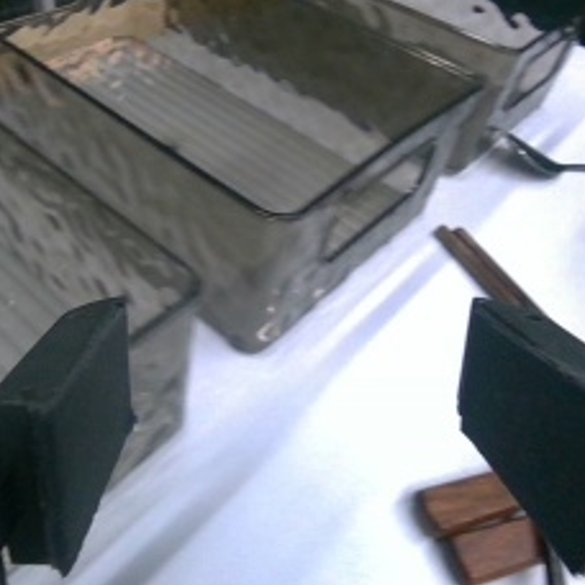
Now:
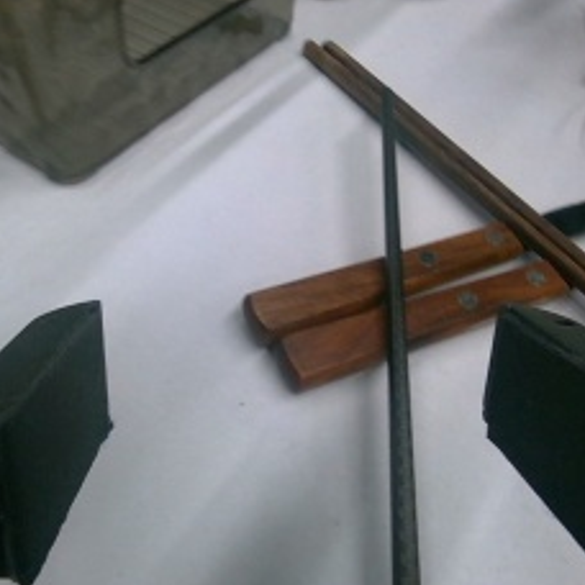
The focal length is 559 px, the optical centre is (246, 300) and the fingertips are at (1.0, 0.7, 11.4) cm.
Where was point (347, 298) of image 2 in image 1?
[506, 503]
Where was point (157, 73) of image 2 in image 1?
[335, 265]
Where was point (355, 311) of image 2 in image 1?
[512, 517]
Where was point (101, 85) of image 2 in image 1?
[297, 281]
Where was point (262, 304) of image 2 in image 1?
[434, 503]
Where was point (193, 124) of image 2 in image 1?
[350, 300]
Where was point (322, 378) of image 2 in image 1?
[488, 577]
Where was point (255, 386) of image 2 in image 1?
[426, 573]
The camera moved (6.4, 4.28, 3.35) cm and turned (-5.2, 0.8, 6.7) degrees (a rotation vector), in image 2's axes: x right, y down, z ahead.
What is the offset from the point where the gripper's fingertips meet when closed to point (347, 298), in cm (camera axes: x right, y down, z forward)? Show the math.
Match in image 1: (506, 503)
Lens distortion: small
With the camera's turn undone = (506, 503) rotated by (5.2, -0.8, -6.7) degrees = (508, 416)
Shift in x = 508 - 347 = 161 px
Pixels from centre = 508 - 246 = 262 px
Depth = (focal length * move right - pixels from centre * move ahead) / shift = (559 * 6.4 - 262 * 3.35) / 161 = (3577.6 - 877.7) / 161 = 2699.9 / 161 = 16.8 cm
Right of the camera = (x - centre x) * depth / focal length = (347 - 246) * 16.8 / 559 = 3.0 cm
Down from the camera = (y - centre y) * depth / focal length = (298 - 300) * 16.8 / 559 = -0.1 cm
Offset = (right, down, depth) - fingertips = (3.0, -0.1, 16.8) - (1.0, 0.7, 11.4) = (2.0, -0.8, 5.4) cm
Would the fingertips close on that exact spot? no
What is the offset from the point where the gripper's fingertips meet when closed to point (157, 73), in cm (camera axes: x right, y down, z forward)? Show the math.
Match in image 1: (335, 265)
Lens distortion: small
With the camera's turn undone = (335, 265) rotated by (5.2, -0.8, -6.7) degrees = (320, 204)
Shift in x = 320 - 157 = 163 px
Pixels from centre = 320 - 246 = 74 px
Depth = (focal length * move right - pixels from centre * move ahead) / shift = (559 * 6.4 - 74 * 3.35) / 163 = (3577.6 - 247.9) / 163 = 3329.7 / 163 = 20.4 cm
Right of the camera = (x - centre x) * depth / focal length = (157 - 246) * 20.4 / 559 = -3.2 cm
Down from the camera = (y - centre y) * depth / focal length = (73 - 300) * 20.4 / 559 = -8.3 cm
Offset = (right, down, depth) - fingertips = (-3.2, -8.3, 20.4) - (1.0, 0.7, 11.4) = (-4.2, -9.0, 9.0) cm
Would the fingertips close on that exact spot? no
